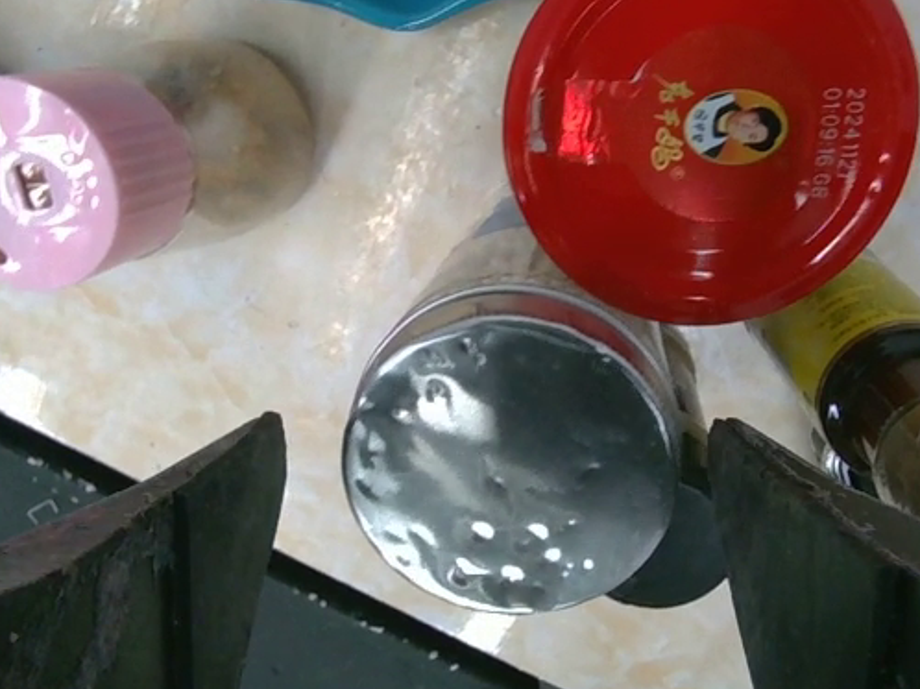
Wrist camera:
Query: Measuring in pixels up from the bottom edge of the photo, is the silver-capped spice jar at column 512, row 425 at a lesser height than the red-lidded jar at column 714, row 87?
Result: Yes.
Query: Would choosing the bottle at column 87, row 165 be an error if the request was for whichever of the bottle at column 87, row 165 and the silver-capped spice jar at column 512, row 425 is further left in the image?
Result: No.
Query: Suppose this picture is shown in an ordinary, unmirrored preview. Does the silver-capped spice jar at column 512, row 425 appear on the left or right side of the red-lidded jar at column 714, row 87?
Result: Left.
Query: In image coordinates where x increases rightward, what sign, negative or positive, does the horizontal displacement from the bottle at column 87, row 165 to the red-lidded jar at column 714, row 87 have?
Result: Positive.
Query: If the items were listed from top to bottom as they appear in the image, would the bottle at column 87, row 165 come after the silver-capped spice jar at column 512, row 425?
Result: No.
